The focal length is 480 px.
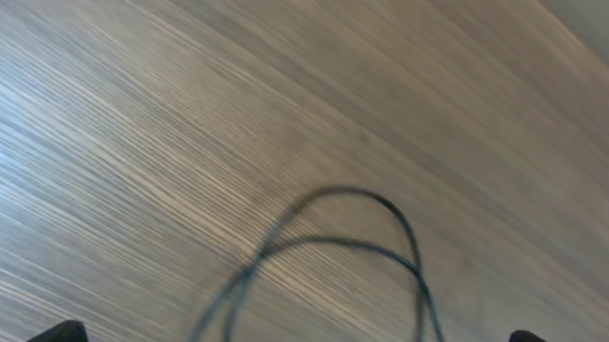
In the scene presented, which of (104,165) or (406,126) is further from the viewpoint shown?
(406,126)

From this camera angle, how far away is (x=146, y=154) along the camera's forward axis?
0.298m

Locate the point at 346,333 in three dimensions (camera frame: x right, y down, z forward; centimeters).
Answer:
(2.9, 11.4, 32.8)

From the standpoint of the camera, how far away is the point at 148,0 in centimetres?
31.8

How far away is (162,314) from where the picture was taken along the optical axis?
0.928 feet

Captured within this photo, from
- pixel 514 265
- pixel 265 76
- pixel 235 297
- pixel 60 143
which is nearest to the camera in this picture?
pixel 60 143

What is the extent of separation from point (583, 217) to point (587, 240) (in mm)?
22

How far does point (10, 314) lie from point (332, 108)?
0.243 metres

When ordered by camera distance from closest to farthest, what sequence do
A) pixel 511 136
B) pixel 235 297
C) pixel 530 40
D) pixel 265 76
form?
pixel 235 297, pixel 265 76, pixel 511 136, pixel 530 40

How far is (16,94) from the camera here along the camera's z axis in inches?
10.83

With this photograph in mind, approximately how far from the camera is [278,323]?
0.310m

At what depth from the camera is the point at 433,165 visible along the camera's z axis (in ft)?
1.267

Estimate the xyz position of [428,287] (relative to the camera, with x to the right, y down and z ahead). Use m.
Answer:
(0.095, 0.089, 0.362)

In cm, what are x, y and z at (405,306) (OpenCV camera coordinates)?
(7.5, 10.1, 35.1)

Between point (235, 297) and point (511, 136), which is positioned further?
point (511, 136)

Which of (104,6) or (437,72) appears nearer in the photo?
(104,6)

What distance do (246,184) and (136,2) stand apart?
14.1cm

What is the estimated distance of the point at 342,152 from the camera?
0.355 m

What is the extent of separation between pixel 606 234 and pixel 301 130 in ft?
1.075

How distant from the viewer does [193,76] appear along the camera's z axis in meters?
0.320

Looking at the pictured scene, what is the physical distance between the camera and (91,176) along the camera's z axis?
11.12 inches

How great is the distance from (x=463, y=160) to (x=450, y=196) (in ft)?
0.118

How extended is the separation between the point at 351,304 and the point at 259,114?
0.149 meters
